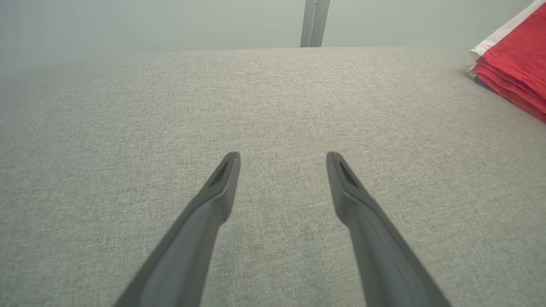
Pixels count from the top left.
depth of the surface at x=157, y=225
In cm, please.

About 14.0 cm

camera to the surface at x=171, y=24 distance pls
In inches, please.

About 21.7 in

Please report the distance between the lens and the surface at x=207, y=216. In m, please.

About 0.073 m

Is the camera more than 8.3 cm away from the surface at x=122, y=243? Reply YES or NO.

YES

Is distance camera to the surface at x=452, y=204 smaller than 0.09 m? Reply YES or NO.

NO

